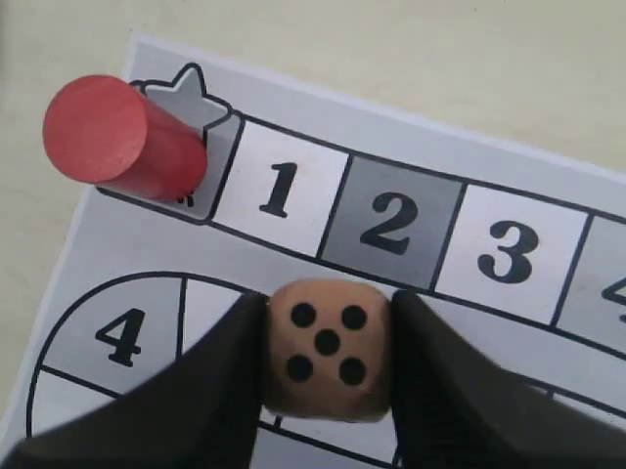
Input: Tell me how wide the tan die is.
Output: 2.8 centimetres
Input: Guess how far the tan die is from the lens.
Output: 10.8 centimetres
